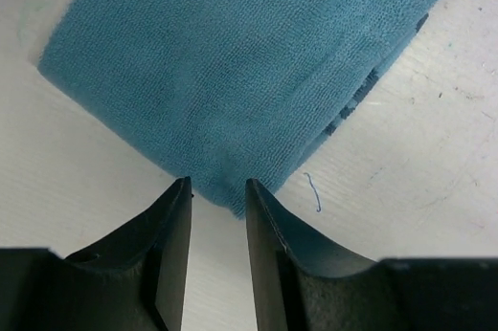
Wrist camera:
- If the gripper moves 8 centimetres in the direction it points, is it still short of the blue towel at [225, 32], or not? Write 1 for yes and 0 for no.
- 0
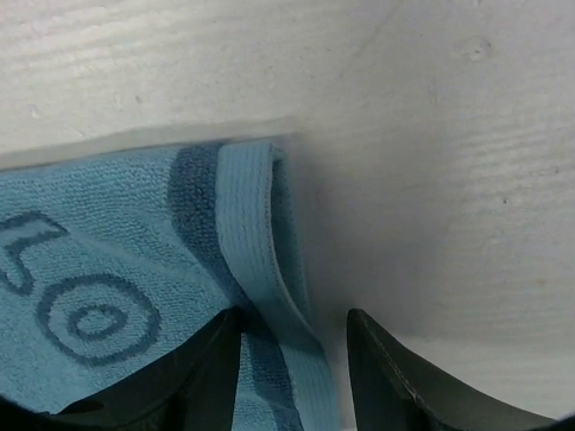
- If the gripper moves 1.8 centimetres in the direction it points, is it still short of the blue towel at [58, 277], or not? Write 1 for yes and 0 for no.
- 0
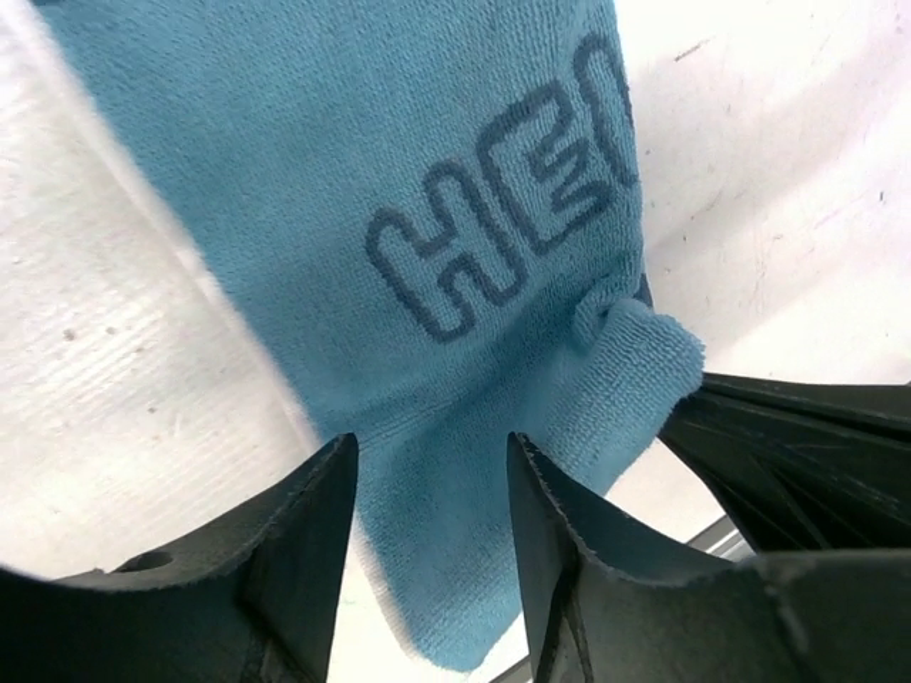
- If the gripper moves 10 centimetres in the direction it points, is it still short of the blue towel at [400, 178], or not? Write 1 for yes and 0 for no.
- 0
